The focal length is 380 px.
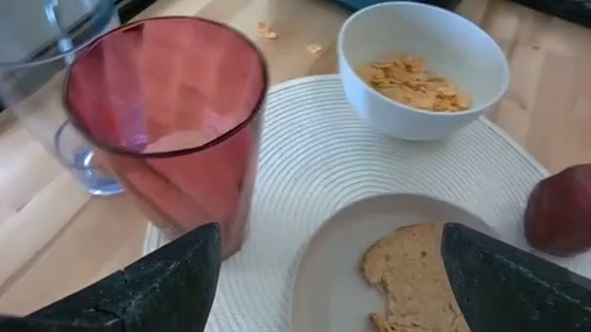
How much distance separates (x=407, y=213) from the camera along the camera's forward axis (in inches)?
11.87

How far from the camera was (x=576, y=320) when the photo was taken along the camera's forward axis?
61 millimetres

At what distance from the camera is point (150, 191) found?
17.3 cm

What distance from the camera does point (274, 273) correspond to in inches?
10.97

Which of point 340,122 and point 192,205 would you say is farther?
point 340,122

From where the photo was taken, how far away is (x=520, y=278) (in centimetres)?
7.3

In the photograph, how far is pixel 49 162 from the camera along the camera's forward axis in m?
0.32

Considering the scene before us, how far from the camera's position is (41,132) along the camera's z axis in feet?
0.78

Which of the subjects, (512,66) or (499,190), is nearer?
(499,190)

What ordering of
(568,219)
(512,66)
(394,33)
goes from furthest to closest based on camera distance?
(512,66) > (394,33) > (568,219)

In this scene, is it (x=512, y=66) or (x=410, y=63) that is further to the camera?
(x=512, y=66)

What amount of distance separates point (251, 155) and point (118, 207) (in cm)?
17.0

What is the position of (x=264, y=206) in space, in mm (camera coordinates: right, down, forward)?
(-26, 33, 310)

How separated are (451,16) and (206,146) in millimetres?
308

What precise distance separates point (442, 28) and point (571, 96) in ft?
0.60

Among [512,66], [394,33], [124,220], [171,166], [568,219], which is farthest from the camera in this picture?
[512,66]

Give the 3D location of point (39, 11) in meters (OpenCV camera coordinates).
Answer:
(-0.147, -0.089, 0.217)

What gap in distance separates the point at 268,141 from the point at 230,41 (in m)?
0.16

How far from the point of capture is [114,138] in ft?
0.65

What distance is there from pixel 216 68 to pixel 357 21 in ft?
0.64

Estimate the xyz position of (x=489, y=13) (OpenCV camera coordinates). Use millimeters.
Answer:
(258, -203, 499)

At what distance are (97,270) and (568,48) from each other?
0.57m

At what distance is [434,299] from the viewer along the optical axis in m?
0.26
